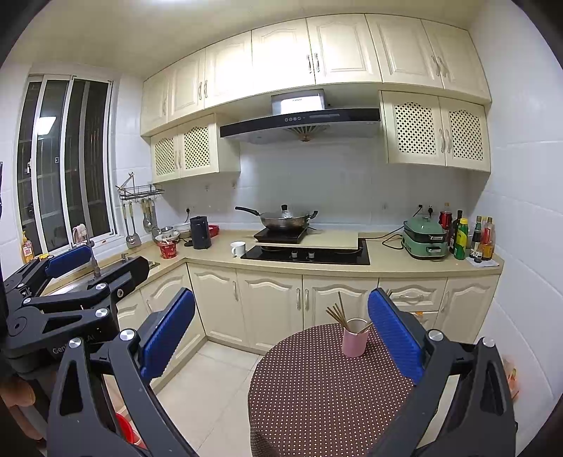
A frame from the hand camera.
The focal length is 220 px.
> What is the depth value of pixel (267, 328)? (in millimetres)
around 1306 mm
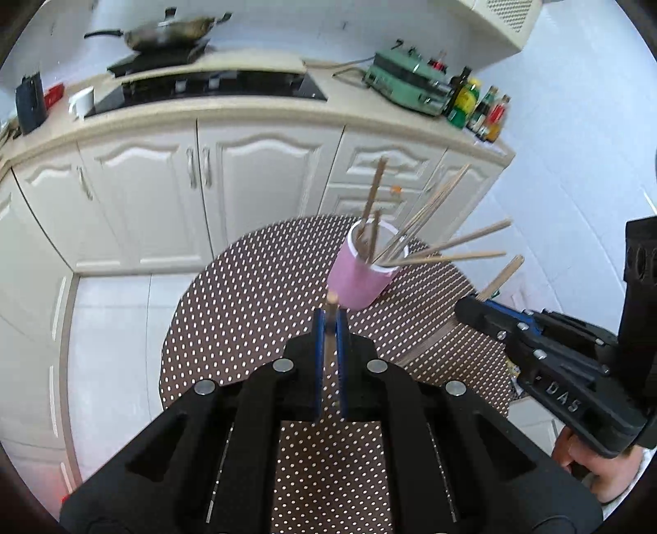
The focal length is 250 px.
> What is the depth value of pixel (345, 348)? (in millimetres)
around 86 mm
